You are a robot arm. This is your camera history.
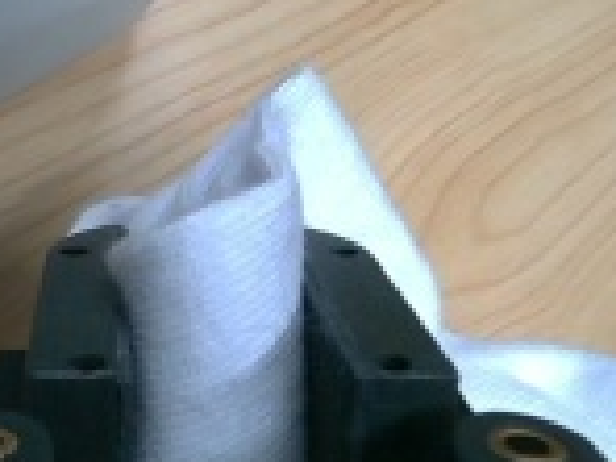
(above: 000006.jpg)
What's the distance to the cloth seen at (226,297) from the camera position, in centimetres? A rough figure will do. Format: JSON {"answer_cm": 8}
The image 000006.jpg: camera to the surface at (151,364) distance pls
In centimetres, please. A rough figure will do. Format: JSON {"answer_cm": 9}
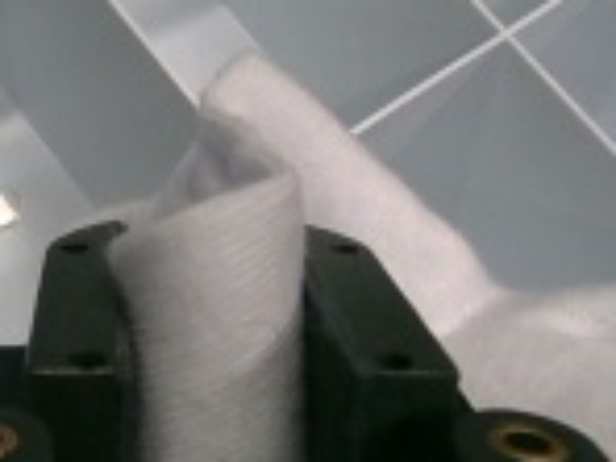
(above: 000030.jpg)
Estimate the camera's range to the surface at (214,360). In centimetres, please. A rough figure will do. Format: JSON {"answer_cm": 9}
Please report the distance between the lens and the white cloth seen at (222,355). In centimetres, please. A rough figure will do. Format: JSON {"answer_cm": 9}
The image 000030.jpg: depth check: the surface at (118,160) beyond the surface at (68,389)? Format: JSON {"answer": true}
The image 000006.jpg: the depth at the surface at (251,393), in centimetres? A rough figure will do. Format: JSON {"answer_cm": 9}
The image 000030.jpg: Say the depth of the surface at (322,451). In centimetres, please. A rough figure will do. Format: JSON {"answer_cm": 9}
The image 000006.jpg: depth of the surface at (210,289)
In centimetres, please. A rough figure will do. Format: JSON {"answer_cm": 8}
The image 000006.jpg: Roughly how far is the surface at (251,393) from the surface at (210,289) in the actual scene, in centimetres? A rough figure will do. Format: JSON {"answer_cm": 1}
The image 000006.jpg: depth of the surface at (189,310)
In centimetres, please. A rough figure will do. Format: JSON {"answer_cm": 8}
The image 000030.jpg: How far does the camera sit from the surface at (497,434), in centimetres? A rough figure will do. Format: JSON {"answer_cm": 8}
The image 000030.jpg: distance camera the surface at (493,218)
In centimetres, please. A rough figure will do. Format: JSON {"answer_cm": 28}
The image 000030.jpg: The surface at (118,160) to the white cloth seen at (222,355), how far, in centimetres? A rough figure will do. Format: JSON {"answer_cm": 16}
